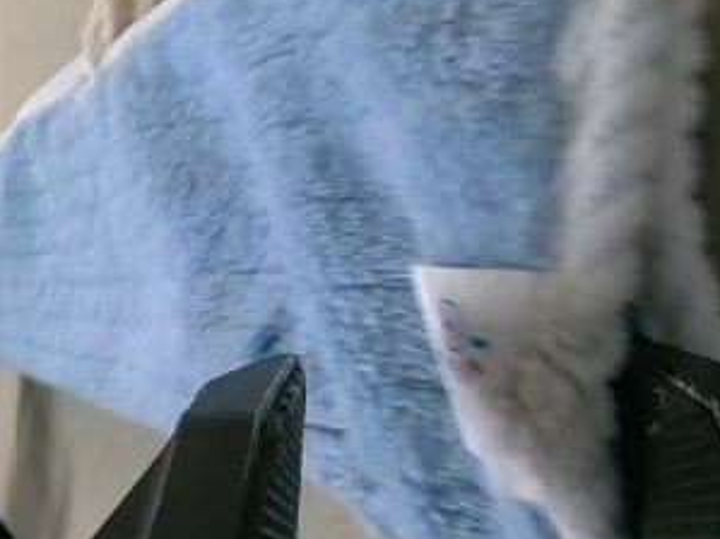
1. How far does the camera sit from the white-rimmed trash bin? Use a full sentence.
I don't see a white-rimmed trash bin.
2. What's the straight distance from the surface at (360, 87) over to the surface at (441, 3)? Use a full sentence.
Measured point to point, the surface at (360, 87) and the surface at (441, 3) are 1.7 centimetres apart.
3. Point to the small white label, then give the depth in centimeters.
(494, 354), 8.8 centimetres
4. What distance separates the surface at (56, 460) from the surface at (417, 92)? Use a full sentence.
The vector from the surface at (56, 460) to the surface at (417, 92) has a length of 33.7 centimetres.
